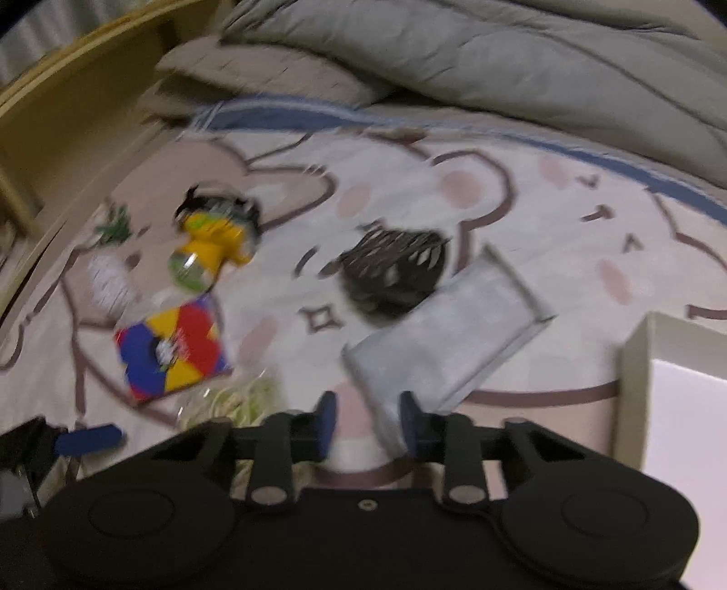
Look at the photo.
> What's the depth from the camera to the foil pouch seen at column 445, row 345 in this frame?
~0.208 m.
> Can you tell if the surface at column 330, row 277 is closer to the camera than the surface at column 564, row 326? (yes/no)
No.
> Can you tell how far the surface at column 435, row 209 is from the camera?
~0.297 m.
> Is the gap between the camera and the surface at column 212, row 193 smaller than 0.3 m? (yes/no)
No.
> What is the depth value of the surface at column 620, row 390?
~0.182 m.
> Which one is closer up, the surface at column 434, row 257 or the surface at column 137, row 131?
The surface at column 434, row 257.
